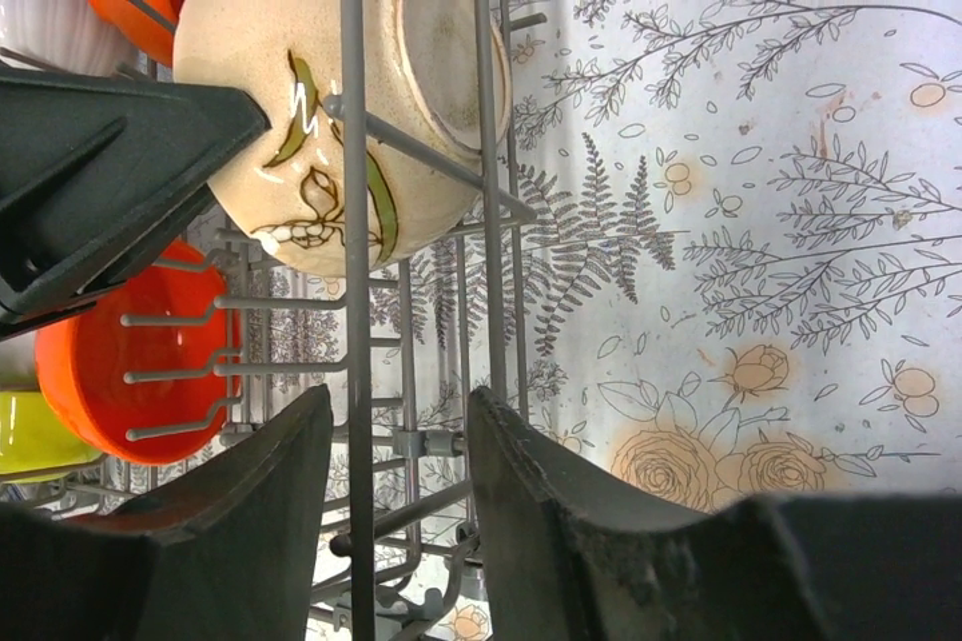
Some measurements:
Suppose the left side of the image were blacked out. Would the part of the speckled beige bowl at pixel (255, 46) be hidden?
A. no
B. yes
B.
If this photo were flipped top-to-bottom, on which side of centre would the speckled beige bowl at pixel (255, 46) be: left or right?
A. left
B. right
A.
If this photo were printed on thin paper and viewed from the printed side, on which side would the orange bowl at pixel (90, 350) be: left or right?
A. right
B. left
B.
